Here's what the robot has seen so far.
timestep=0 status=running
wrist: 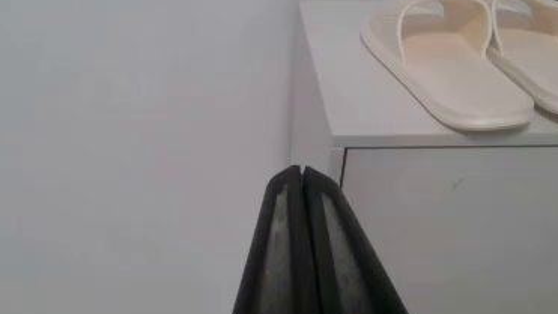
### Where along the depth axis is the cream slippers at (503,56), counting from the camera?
33.9 cm.

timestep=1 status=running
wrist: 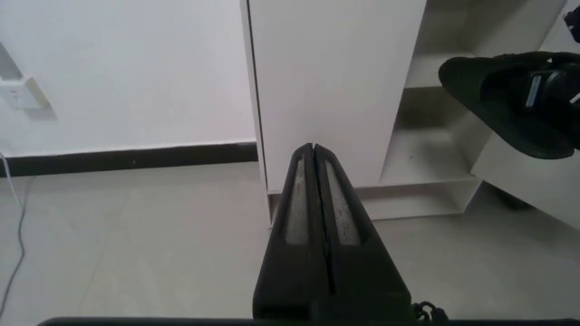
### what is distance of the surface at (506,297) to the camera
52.4 cm.

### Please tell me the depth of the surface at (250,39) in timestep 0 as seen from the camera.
50.0 cm.

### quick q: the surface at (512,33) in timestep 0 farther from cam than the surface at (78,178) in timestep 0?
No.

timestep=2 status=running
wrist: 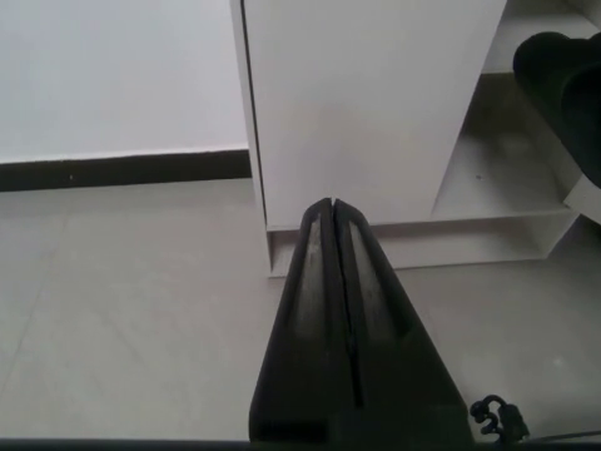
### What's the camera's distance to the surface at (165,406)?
49.6 cm.

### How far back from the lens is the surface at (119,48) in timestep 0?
49.2 cm.

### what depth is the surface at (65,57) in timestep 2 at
55.3 cm.

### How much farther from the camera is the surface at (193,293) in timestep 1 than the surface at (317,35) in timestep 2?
20.4 cm.

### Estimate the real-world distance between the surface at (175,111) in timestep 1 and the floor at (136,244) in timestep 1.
29.8 cm.

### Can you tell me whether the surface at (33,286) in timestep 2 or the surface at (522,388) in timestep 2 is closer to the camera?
The surface at (522,388) in timestep 2.

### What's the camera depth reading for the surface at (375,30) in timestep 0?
37.1 cm.

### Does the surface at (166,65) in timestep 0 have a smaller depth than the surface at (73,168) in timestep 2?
Yes.

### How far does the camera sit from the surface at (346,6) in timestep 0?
45.9 cm.

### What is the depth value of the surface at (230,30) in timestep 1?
56.2 cm.

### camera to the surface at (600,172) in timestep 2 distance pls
29.6 cm.

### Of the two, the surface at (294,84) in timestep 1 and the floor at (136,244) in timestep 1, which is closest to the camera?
The surface at (294,84) in timestep 1.

